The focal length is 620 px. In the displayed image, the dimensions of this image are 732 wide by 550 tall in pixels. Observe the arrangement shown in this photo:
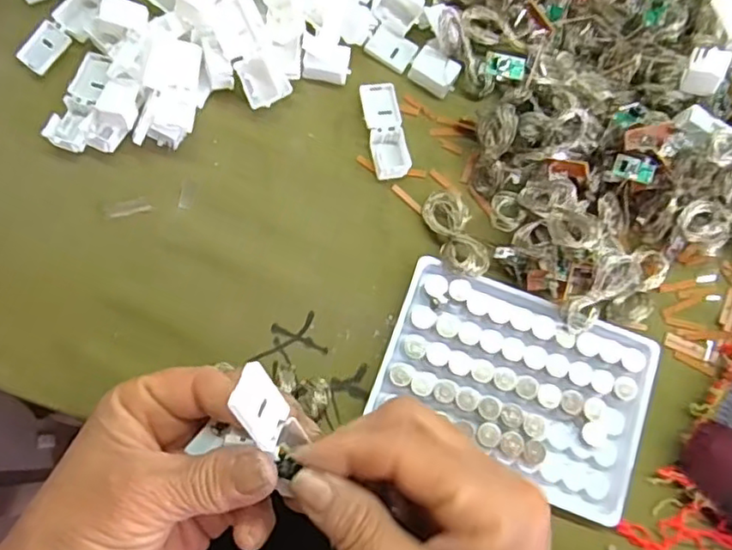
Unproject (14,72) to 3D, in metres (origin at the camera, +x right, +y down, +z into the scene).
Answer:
(-0.195, -0.112, 0.337)

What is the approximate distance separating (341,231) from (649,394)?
0.572ft

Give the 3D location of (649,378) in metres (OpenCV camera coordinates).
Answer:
(0.141, 0.052, 0.317)

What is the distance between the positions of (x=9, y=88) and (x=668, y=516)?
1.338 ft

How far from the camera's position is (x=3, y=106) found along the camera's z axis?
33.0cm

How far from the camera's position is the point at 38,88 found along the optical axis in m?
0.334

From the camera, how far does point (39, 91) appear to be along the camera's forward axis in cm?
33.3

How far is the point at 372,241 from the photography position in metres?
0.331

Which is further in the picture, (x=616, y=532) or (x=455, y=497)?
(x=616, y=532)

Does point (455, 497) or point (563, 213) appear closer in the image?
point (455, 497)

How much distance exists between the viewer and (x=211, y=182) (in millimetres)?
331

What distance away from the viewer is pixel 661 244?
33.6 centimetres

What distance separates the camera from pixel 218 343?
309 mm

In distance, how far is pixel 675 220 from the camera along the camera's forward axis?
32.1 centimetres

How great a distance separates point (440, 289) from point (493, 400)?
6.0 cm

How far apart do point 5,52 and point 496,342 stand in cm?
31.1

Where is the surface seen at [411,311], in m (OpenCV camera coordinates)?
(0.023, 0.018, 0.315)

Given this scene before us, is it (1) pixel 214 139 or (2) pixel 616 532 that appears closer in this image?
(2) pixel 616 532

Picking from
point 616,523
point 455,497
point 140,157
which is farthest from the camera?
point 140,157

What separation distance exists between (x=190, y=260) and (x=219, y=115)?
0.277 feet

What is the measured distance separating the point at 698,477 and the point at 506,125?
0.195 m

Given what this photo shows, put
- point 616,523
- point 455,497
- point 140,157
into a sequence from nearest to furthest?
point 455,497, point 616,523, point 140,157

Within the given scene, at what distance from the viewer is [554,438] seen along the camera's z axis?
30.9cm
